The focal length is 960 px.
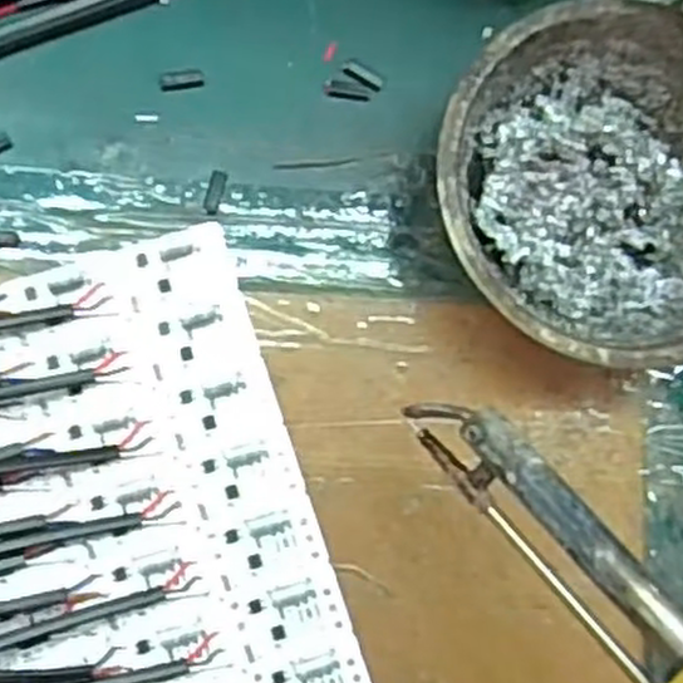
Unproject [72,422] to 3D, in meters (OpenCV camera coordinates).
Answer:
(-0.094, 0.028, 0.326)

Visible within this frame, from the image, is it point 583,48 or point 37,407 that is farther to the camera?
point 583,48

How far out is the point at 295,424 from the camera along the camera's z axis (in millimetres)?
339

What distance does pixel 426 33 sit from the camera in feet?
1.24

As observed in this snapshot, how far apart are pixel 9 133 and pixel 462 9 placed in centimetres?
18.0

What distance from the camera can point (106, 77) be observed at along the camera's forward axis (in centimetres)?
35.3

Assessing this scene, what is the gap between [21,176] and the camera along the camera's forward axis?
0.34 metres

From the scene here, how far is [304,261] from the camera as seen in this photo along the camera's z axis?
0.35 m

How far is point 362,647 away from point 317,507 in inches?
2.00

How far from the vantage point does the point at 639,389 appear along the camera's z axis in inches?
14.39

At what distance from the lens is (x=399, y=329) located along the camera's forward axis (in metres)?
0.35

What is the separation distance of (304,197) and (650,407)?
0.15 m

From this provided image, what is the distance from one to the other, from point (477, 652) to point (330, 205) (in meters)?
0.17

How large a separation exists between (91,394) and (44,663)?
92 millimetres

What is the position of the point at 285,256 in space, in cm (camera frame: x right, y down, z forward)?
(-2.1, -3.1, 35.3)

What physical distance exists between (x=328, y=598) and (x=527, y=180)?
0.539 feet

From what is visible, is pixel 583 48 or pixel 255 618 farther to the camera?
pixel 583 48

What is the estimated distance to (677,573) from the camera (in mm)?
356

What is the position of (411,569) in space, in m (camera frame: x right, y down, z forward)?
(0.024, 0.081, 0.338)

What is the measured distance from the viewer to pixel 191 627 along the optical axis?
0.32m
